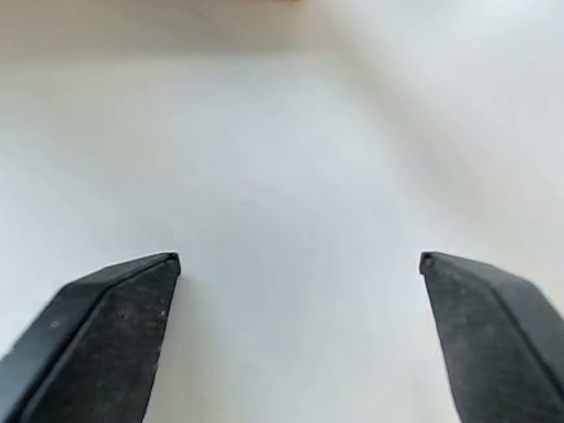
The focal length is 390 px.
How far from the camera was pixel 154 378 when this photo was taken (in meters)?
0.086

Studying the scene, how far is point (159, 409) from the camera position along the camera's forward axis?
88 mm

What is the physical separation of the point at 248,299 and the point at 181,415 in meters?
0.032

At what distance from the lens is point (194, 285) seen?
0.103 meters

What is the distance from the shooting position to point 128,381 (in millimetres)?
77

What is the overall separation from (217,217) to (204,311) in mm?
27

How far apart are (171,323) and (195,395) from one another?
0.060ft

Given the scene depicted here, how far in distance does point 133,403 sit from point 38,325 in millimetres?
25

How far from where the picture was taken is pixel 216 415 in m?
0.091

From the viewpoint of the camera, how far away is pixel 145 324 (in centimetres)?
8.4

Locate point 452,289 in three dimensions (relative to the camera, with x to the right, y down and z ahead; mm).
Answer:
(37, 17, 82)

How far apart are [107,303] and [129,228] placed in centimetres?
3.7

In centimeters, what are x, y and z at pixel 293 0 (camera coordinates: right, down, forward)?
(0.5, -8.3, 16.3)

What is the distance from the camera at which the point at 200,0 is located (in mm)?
144

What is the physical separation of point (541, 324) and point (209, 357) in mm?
72

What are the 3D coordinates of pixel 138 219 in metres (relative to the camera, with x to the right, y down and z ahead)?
(-0.037, 0.002, 0.105)

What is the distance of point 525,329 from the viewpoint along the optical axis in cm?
5.6

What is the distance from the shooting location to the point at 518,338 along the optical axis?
5.6 centimetres
